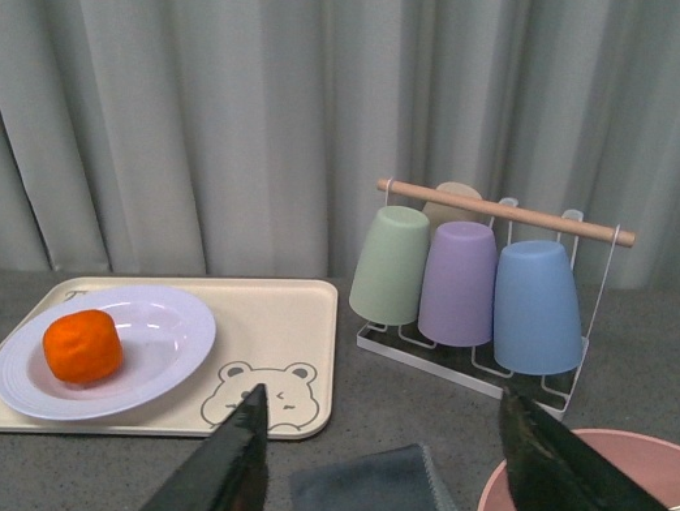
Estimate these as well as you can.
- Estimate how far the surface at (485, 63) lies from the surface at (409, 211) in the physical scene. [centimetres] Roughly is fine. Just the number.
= 22
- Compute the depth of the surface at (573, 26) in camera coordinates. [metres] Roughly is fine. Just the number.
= 0.59
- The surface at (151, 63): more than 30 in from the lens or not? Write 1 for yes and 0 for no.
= 0
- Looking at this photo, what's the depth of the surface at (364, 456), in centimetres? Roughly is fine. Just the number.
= 43
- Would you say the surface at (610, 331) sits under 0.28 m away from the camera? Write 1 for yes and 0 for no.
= 0
